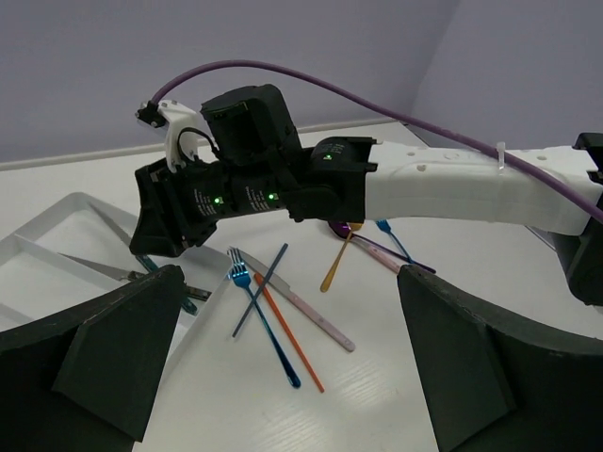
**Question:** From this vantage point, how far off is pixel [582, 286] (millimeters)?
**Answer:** 316 mm

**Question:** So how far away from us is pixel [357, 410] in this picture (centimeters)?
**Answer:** 43.7 cm

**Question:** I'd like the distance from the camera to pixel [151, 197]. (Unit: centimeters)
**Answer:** 37.0 cm

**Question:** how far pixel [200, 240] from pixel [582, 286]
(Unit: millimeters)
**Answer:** 370 mm

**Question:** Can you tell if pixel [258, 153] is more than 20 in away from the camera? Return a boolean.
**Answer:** false

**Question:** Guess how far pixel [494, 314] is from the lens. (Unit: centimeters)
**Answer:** 9.1 cm

